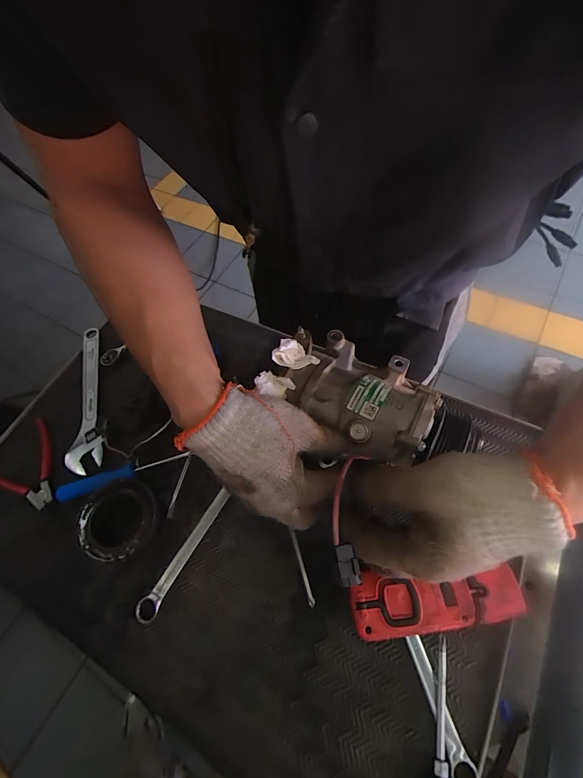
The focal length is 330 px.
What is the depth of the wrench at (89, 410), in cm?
49.0
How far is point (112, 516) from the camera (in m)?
0.368
